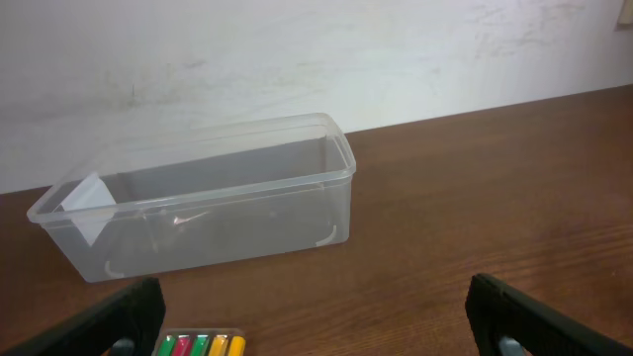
the container at (221, 194) width ... 0.293 m
camera range to the container at (221, 194) ... 0.298 m
